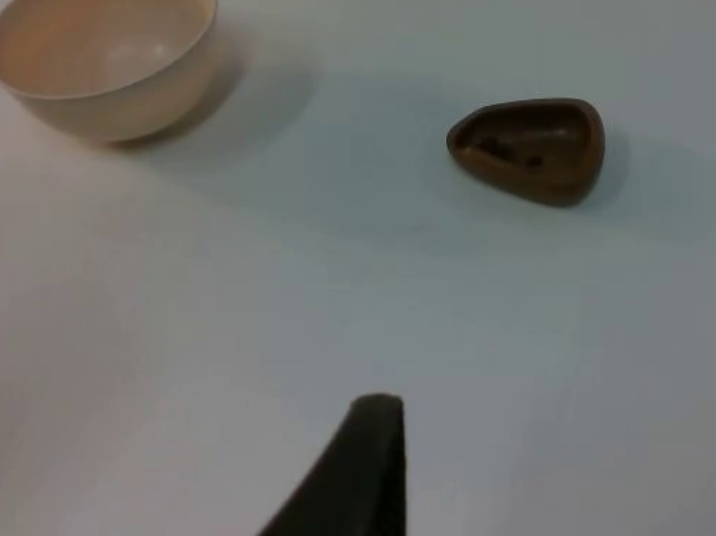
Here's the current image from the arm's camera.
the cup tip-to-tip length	9 cm
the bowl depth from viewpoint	61 cm
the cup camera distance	53 cm
